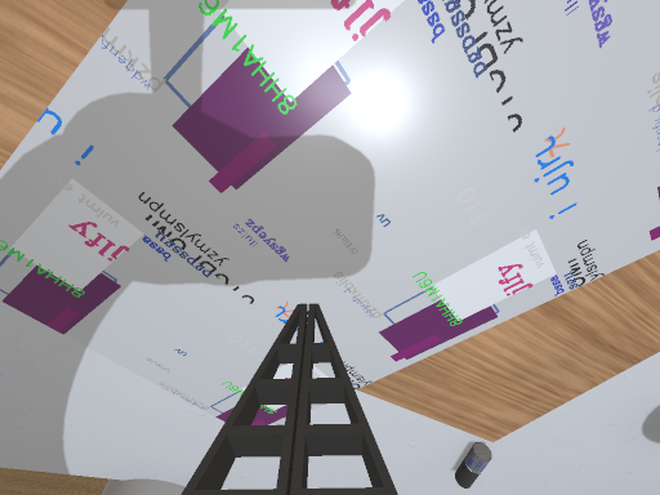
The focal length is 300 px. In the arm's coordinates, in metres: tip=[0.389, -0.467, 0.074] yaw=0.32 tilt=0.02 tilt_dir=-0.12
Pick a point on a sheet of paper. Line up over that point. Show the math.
Sheet of paper: at (330, 179)
Where the gripper would land: (311, 245)
Gap right in the picture ≈ 0.009 m
Gap up in the picture ≈ 0.032 m
Picture right, in the arm's axes = (cos(yaw), sin(yaw)) = (cos(0.32), sin(0.32)) = (0.949, 0.315)
Picture up, in the arm's axes = (-sin(yaw), cos(yaw)) = (-0.315, 0.949)
Move = gap right × picture right + gap up × picture up = 0.009 × (0.949, 0.315) + 0.032 × (-0.315, 0.949) = (-0.002, 0.033) m
Target = tip + move = (0.389, -0.467) + (-0.002, 0.033) = (0.387, -0.434) m
Length of the move = √((-0.002)² + 0.033²) = 0.033 m
Already lined up (within 0.02 m)? 0.033 ≥ 0.02, so no
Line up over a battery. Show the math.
Battery: at (473, 464)
Where the gripper would land: (311, 245)
Gap right in the picture ≈ 0.115 m
Gap up in the picture ≈ -0.205 m
Picture right, in the arm's axes = (cos(yaw), sin(yaw)) = (cos(0.32), sin(0.32)) = (0.949, 0.315)
Picture up, in the arm's axes = (-sin(yaw), cos(yaw)) = (-0.315, 0.949)
Move = gap right × picture right + gap up × picture up = 0.115 × (0.949, 0.315) + (-0.205) × (-0.315, 0.949) = (0.174, -0.158) m
Target = tip + move = (0.389, -0.467) + (0.174, -0.158) = (0.563, -0.625) m
Length of the move = √(0.174² + (-0.158)²) = 0.235 m
Already lined up (within 0.02 m)? 0.235 ≥ 0.02, so no
